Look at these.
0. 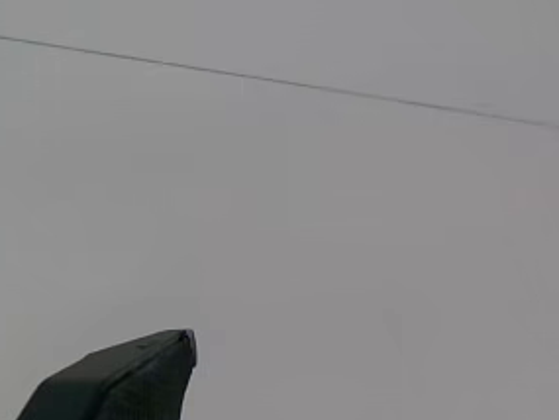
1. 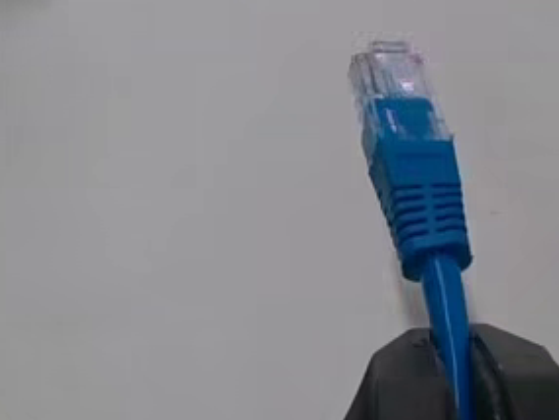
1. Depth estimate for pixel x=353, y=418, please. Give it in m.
0.074 metres
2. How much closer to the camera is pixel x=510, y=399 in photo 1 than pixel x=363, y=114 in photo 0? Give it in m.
0.237 metres
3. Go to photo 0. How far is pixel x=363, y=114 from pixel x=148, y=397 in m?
0.235 metres
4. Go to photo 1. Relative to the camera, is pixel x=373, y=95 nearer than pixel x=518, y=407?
Nope
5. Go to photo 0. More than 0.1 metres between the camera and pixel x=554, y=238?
Yep
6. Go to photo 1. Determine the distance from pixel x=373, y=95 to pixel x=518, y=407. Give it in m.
0.068 metres
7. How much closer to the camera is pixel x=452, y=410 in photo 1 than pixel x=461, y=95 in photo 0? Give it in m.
0.259 metres
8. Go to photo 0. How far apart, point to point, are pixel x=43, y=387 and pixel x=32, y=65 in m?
0.247 metres
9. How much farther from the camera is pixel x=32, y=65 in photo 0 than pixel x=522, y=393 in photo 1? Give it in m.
0.233 metres
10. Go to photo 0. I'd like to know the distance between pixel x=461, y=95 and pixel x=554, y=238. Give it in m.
0.090 metres
